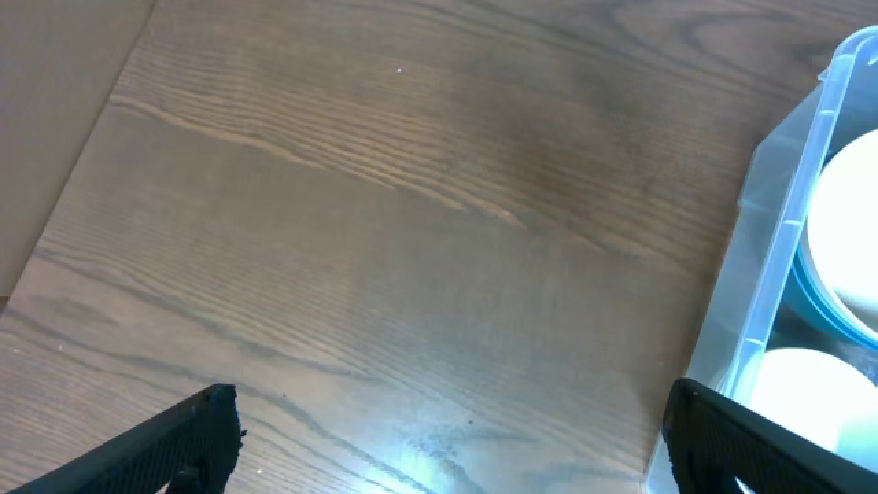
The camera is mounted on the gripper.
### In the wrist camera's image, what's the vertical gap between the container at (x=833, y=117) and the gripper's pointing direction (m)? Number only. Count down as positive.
-0.024

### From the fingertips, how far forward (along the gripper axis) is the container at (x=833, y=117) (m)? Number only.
0.215

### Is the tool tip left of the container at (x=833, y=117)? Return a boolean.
true

